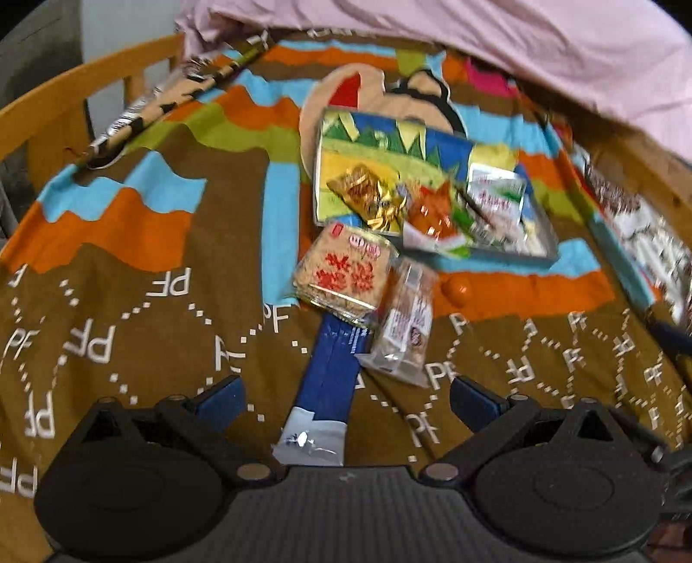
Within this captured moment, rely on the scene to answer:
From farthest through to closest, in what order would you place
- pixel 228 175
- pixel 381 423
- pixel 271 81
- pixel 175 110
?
1. pixel 271 81
2. pixel 175 110
3. pixel 228 175
4. pixel 381 423

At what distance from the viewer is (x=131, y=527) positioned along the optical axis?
3.5 cm

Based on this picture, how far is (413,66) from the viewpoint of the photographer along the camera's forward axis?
0.496 m

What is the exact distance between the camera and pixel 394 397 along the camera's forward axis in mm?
235

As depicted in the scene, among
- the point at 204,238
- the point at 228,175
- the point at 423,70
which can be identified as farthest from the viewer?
the point at 423,70

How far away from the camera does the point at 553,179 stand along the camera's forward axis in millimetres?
505

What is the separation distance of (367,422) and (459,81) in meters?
0.642

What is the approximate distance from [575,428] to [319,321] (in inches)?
8.64

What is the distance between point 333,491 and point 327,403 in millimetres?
162

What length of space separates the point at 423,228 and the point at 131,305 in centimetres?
28.6

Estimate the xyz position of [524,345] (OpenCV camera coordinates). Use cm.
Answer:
(18.7, 4.7, 30.1)

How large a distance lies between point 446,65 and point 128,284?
0.679m

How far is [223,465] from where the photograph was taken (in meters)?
0.061

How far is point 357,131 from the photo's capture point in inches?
18.00

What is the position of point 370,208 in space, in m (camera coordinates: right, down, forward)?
(0.028, -0.111, 0.378)

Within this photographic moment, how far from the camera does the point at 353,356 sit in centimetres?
24.7

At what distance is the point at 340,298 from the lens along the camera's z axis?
0.262 m

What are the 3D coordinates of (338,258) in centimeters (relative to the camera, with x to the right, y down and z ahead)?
(-0.9, -3.7, 28.5)

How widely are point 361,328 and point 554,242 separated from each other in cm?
34.5

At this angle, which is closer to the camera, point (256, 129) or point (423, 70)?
point (256, 129)

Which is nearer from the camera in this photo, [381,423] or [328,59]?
[381,423]

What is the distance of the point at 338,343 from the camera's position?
0.253 m

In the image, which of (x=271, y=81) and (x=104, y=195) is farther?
(x=271, y=81)
